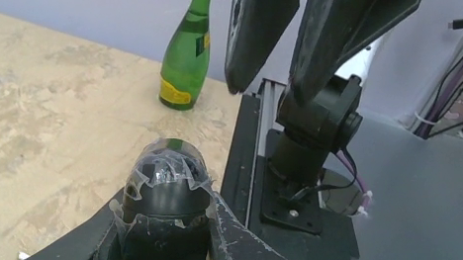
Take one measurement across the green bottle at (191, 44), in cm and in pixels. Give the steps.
Actual span ~ 5.7 cm
Opposite edges: (171, 39), (209, 50)
Apparent span = sqrt((209 - 171)**2 + (50 - 39)**2) = 40 px
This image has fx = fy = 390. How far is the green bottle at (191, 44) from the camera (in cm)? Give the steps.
Distance = focal length * actual span / apparent span = 390 * 5.7 / 40 = 55.6 cm
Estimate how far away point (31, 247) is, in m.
0.341
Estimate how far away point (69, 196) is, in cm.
40.0
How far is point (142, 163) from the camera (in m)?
0.105
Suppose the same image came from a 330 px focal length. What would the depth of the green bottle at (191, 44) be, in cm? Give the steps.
Distance = focal length * actual span / apparent span = 330 * 5.7 / 40 = 47.0 cm
